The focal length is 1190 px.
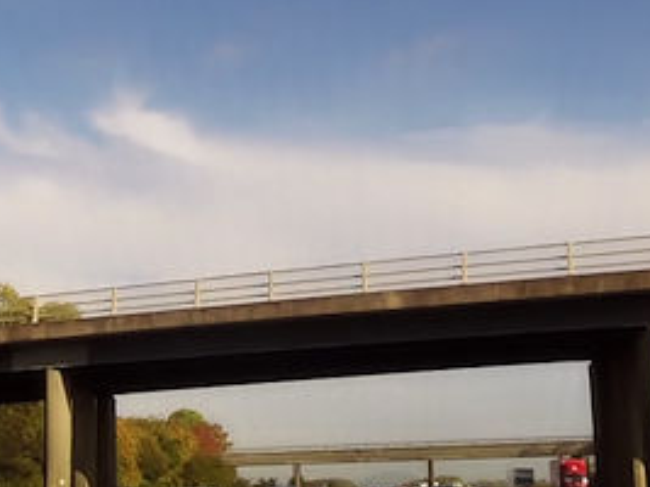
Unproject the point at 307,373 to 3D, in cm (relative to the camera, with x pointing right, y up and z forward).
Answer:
(-70, -542, 5003)

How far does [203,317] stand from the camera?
139 feet

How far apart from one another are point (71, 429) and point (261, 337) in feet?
28.7

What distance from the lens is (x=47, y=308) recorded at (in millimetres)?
75892

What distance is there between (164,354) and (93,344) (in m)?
2.88

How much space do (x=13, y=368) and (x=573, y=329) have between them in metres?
20.9

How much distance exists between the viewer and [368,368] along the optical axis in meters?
49.5

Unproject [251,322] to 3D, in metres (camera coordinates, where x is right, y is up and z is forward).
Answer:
(-2.56, -2.78, 42.22)

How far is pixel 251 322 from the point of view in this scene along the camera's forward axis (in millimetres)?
42218

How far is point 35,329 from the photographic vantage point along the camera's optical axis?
44629mm

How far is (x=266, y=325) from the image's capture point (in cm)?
4259

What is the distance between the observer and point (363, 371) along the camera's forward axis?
50.1 meters

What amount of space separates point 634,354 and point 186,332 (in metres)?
15.9

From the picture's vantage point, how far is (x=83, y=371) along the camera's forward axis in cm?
4698

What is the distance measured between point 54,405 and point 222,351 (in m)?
7.11

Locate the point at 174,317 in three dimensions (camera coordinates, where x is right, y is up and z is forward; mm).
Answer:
(-5348, -2627, 42648)

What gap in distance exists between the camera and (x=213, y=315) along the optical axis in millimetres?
42144
